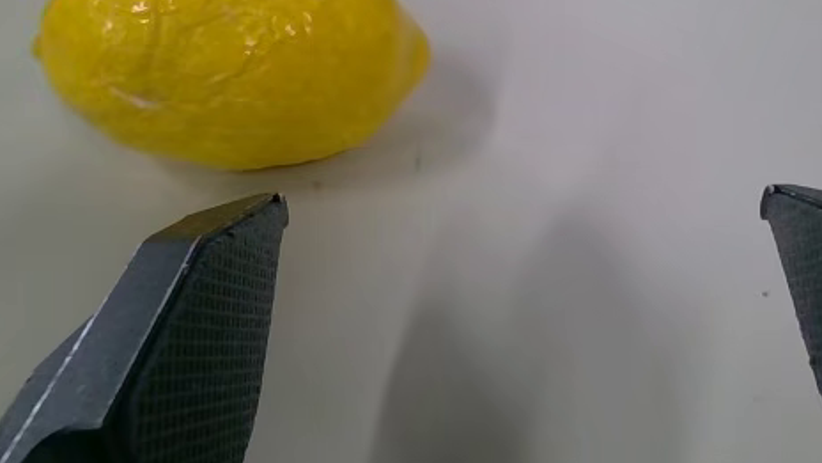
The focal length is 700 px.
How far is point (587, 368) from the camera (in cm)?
13.2
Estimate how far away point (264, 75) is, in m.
0.132
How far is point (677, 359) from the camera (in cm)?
13.3
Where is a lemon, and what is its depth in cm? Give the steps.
Pixel: (234, 43)
Endpoints: (41, 15), (424, 75)
Size in pixels = √((424 - 41)² + (75 - 15)²) = 388 px
True size ≈ 7.8 cm
Depth = focal length · true size / size in pixels = 700 · 7.8 / 388 = 14.1 cm
